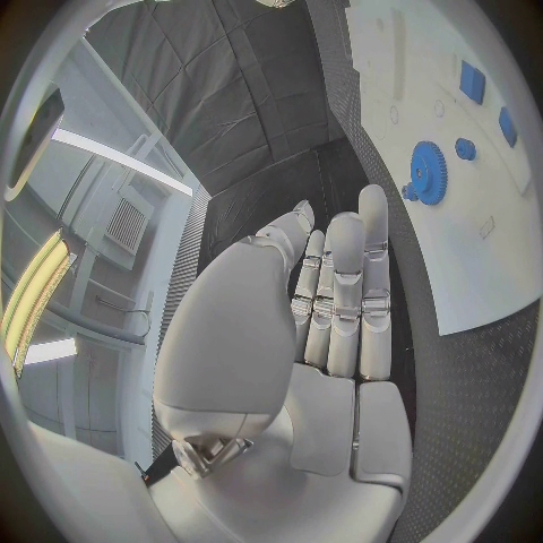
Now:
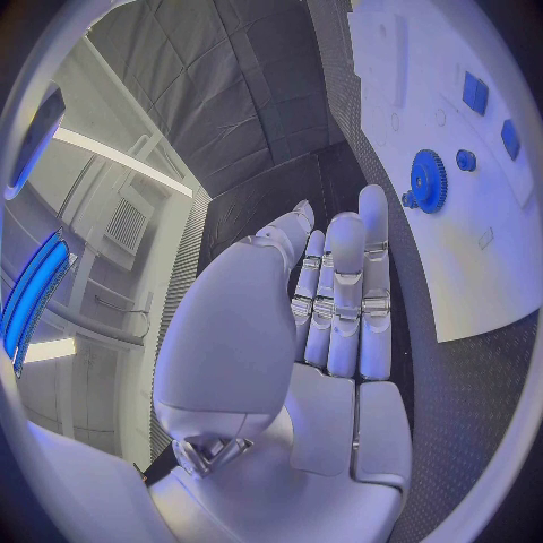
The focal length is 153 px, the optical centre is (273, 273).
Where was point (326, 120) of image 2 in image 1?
[325, 116]
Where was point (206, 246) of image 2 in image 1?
[206, 244]
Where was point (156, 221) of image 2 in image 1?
[156, 220]
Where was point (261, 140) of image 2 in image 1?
[261, 137]
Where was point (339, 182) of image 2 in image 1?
[339, 178]
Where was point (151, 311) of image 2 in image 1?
[151, 310]
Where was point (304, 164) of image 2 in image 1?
[304, 161]
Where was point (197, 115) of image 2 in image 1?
[196, 114]
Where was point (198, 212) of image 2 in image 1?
[197, 210]
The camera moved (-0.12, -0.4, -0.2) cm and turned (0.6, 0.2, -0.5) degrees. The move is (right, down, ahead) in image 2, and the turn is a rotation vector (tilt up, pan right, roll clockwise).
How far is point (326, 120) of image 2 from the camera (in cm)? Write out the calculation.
In image 1: (325, 116)
Lens distortion: too large to triangulate
Estimated depth ~ 90.4 cm
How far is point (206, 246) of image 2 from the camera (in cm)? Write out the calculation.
In image 1: (206, 244)
Lens distortion: small
With the camera's turn undone = (206, 244) rotated by (-0.6, -0.2, 0.5) degrees = (206, 245)
Shift in y = 245 - 246 = -1 px, too small to triangulate
Estimated depth ~ 117.4 cm
